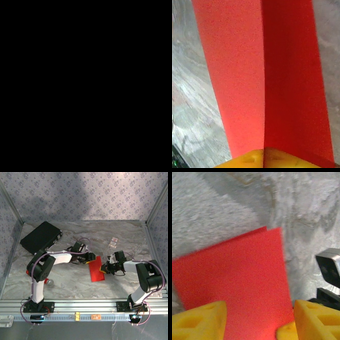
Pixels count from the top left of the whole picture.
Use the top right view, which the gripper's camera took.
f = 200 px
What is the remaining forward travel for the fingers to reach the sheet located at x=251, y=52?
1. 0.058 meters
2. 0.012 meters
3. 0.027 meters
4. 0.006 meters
3
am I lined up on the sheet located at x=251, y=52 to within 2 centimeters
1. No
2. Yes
1
